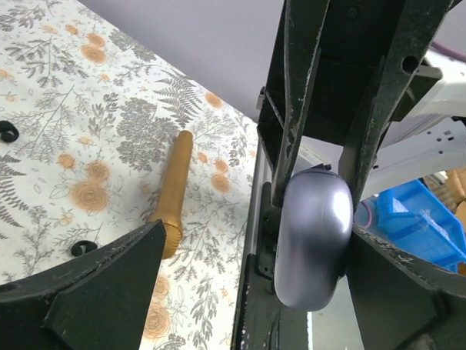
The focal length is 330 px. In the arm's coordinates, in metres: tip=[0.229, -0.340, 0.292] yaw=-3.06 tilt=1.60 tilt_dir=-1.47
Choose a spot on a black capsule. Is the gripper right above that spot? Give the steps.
Black capsule: pixel (5, 128)
Spot straight below the gripper: (250, 229)
Error right in the image ≈ -0.170 m
Error up in the image ≈ 0.224 m
Image right, in the arm's axes = (cos(yaw), sin(yaw)) = (cos(-3.06), sin(-3.06)) = (-0.997, -0.082)
Image up, in the arm's axes = (-sin(yaw), cos(yaw)) = (0.082, -0.997)
Move = error right × image right + error up × image up = -0.170 × (-0.997, -0.082) + 0.224 × (0.082, -0.997) = (0.188, -0.209) m
Target = tip + move = (0.229, -0.340) + (0.188, -0.209) = (0.417, -0.549) m
Length of the move = √(0.188² + (-0.209)²) = 0.281 m
Lined up (within 0.02 m)? 0.281 ≥ 0.02, so no
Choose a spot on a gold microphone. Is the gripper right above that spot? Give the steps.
Gold microphone: pixel (173, 190)
Spot straight below the gripper: (250, 229)
Error right in the image ≈ 0.036 m (measured in the arm's xy plane; from this camera angle, the point appears left of the landing spot)
Error up in the image ≈ 0.220 m
Image right, in the arm's axes = (cos(yaw), sin(yaw)) = (cos(-3.06), sin(-3.06)) = (-0.997, -0.082)
Image up, in the arm's axes = (-sin(yaw), cos(yaw)) = (0.082, -0.997)
Move = error right × image right + error up × image up = 0.036 × (-0.997, -0.082) + 0.220 × (0.082, -0.997) = (-0.018, -0.222) m
Target = tip + move = (0.229, -0.340) + (-0.018, -0.222) = (0.211, -0.562) m
Length of the move = √((-0.018)² + (-0.222)²) = 0.223 m
Lined up (within 0.02 m)? 0.223 ≥ 0.02, so no
